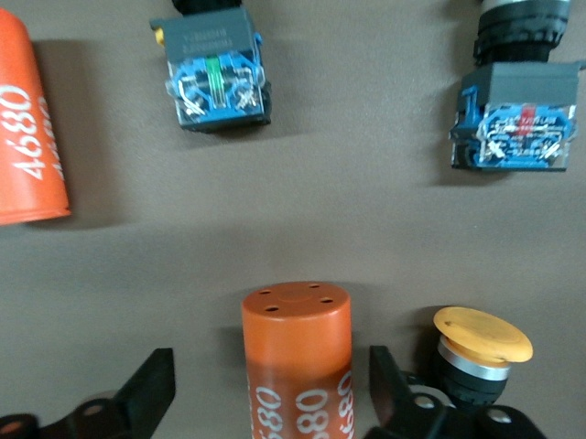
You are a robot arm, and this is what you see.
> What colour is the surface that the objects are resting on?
The surface is grey.
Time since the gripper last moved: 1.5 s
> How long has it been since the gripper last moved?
1.5 seconds
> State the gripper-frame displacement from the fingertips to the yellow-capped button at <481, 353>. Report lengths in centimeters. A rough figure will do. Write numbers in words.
eight centimetres to the right, one centimetre up and two centimetres back
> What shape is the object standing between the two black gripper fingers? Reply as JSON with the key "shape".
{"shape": "cylinder"}
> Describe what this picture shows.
A gripper's black fingers reach over a plain surface holding printed cylinders and several push-button or switch parts, some with clear housings.
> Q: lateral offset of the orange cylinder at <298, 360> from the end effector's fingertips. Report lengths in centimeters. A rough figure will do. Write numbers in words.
one centimetre to the right
